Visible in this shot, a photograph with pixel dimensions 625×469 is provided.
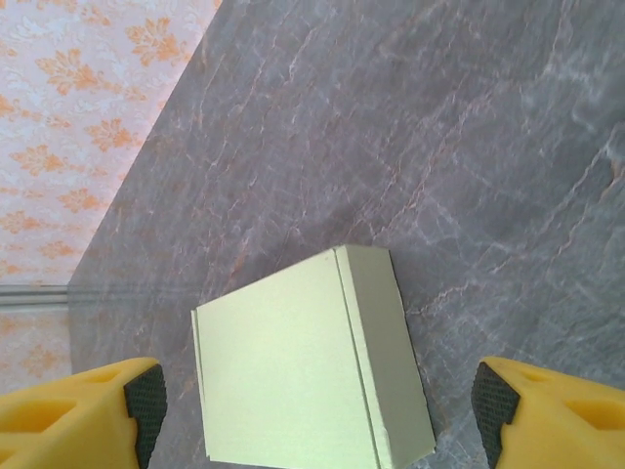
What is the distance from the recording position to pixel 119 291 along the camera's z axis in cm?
50.6

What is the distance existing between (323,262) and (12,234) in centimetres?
60.1

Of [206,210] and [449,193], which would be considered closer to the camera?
[449,193]

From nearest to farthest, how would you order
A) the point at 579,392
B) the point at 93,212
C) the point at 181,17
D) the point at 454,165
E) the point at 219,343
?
the point at 579,392 < the point at 454,165 < the point at 219,343 < the point at 181,17 < the point at 93,212

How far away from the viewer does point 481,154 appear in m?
0.182

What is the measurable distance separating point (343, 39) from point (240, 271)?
0.189 m

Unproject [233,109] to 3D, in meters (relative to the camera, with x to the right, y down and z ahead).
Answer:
(-0.075, -0.110, 0.344)

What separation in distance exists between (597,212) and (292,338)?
14.9 centimetres

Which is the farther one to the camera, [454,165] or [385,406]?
[454,165]

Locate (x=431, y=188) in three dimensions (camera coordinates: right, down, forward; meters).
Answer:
(0.060, -0.023, 0.199)

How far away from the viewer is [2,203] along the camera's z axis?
0.517 meters

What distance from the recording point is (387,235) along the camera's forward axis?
216 mm

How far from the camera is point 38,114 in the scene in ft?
1.397

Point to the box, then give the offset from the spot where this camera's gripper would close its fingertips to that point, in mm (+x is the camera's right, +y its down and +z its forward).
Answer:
[293,376], offset (-13, 41, 107)

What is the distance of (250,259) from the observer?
30.5 cm

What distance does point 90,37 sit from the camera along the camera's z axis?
14.79 inches

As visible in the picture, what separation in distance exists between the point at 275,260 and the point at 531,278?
17.2 cm

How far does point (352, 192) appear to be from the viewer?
23.7cm
